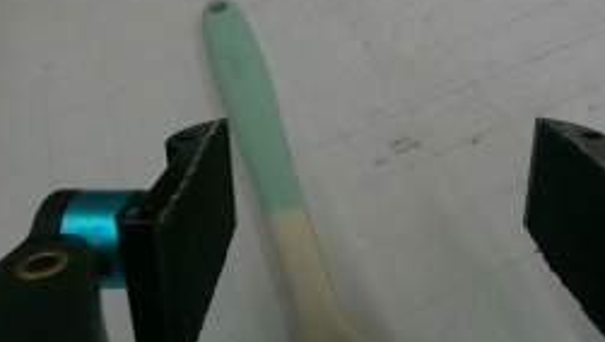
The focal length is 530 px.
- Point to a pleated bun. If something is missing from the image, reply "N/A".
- N/A
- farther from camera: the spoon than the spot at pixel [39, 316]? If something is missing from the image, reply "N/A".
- Yep
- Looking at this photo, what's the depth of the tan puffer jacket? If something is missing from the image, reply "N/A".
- N/A
